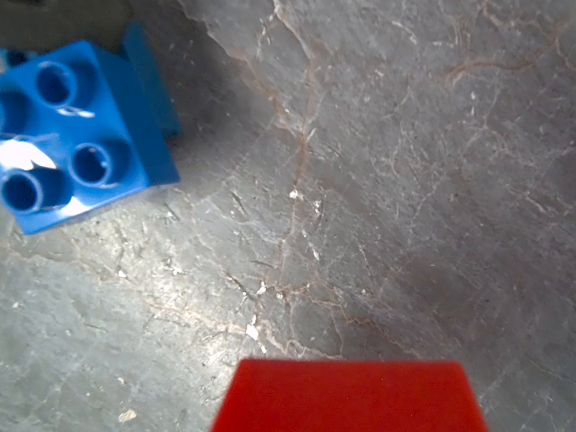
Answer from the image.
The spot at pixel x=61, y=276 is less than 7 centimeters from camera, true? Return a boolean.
False
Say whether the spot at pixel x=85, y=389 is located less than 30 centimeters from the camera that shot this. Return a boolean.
True
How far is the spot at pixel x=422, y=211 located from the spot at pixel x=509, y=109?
Around 4.3 centimeters.
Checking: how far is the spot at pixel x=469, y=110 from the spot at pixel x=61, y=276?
Around 14.7 centimeters.
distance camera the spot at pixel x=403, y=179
Around 12.0 centimeters.
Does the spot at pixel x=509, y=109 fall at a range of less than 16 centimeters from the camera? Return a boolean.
True
